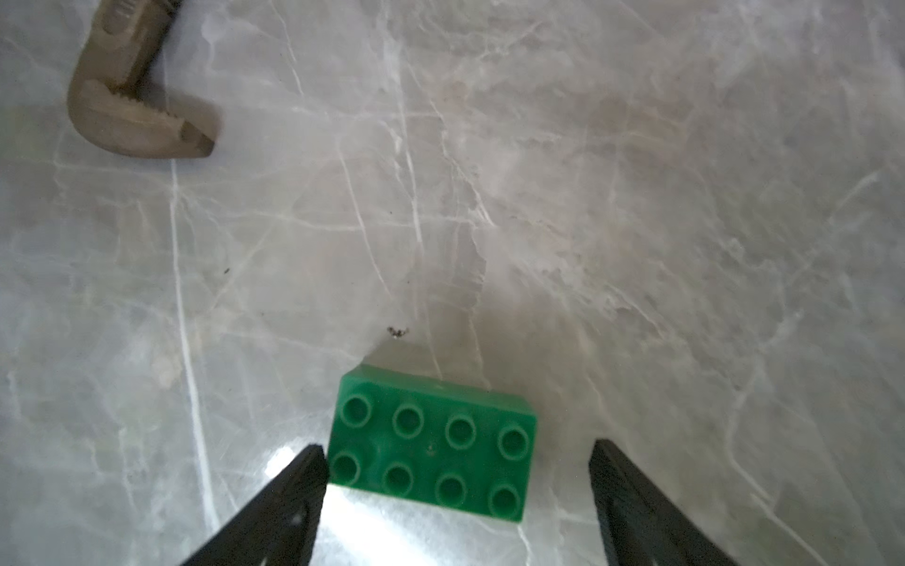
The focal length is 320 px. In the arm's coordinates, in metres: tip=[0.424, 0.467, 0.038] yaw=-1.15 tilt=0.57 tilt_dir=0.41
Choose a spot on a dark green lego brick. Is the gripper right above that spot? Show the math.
Dark green lego brick: at (429, 441)
Where the gripper would land: (452, 460)
Gap right in the image ~ -0.007 m
Gap up in the image ~ 0.006 m
Image right, in the arm's axes = (cos(yaw), sin(yaw)) = (cos(-1.15), sin(-1.15)) = (0.408, -0.913)
Image up, in the arm's axes = (-sin(yaw), cos(yaw)) = (0.913, 0.408)
Move = gap right * image right + gap up * image up = -0.007 * (0.408, -0.913) + 0.006 * (0.913, 0.408) = (0.003, 0.009) m
New position = tip + move = (0.424, 0.467) + (0.003, 0.009) = (0.427, 0.476) m
Length of the move = sqrt(0.003**2 + 0.009**2) = 0.009 m
Lined up (within 0.02 m)? 0.009 < 0.02, so yes
